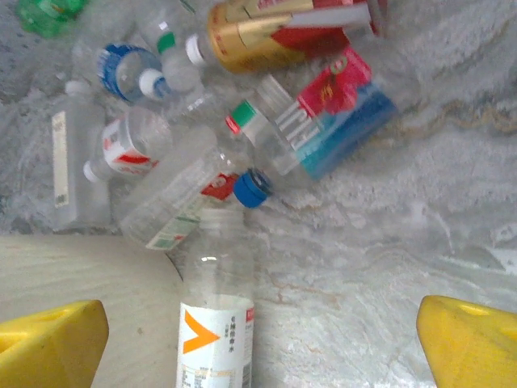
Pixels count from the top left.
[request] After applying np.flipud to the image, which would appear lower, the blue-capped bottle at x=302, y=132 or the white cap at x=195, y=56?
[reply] the white cap
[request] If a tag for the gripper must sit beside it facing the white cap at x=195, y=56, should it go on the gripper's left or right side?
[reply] left
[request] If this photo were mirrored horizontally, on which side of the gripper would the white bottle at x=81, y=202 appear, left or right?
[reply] right
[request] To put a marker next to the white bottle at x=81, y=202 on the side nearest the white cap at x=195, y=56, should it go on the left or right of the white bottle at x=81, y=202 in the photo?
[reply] right
